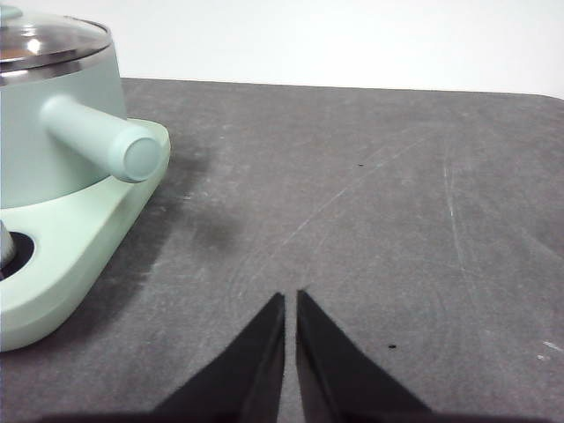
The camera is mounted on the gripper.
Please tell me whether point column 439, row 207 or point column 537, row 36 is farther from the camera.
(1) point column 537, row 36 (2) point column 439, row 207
(1) point column 537, row 36
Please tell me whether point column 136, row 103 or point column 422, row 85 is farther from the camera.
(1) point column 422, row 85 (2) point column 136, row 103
(1) point column 422, row 85
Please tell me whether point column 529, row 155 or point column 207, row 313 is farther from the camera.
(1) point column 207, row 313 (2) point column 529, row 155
(2) point column 529, row 155
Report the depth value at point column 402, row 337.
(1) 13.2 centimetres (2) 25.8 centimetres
(2) 25.8 centimetres
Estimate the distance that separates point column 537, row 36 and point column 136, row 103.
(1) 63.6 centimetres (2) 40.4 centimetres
(1) 63.6 centimetres
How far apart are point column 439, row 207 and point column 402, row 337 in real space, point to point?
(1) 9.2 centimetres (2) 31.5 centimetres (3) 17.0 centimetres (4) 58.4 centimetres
(3) 17.0 centimetres
